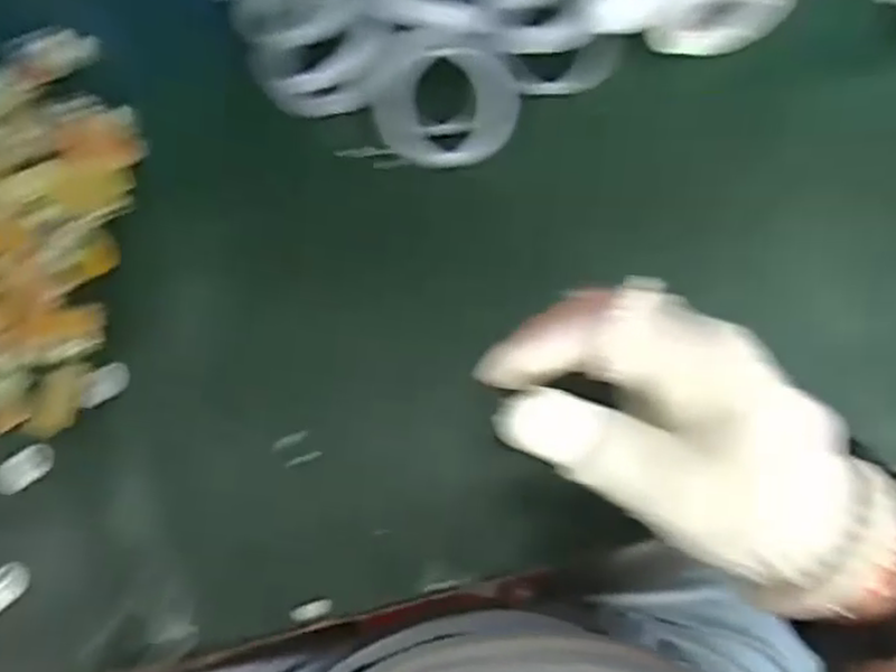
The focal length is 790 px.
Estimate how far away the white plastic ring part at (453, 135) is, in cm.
40.9
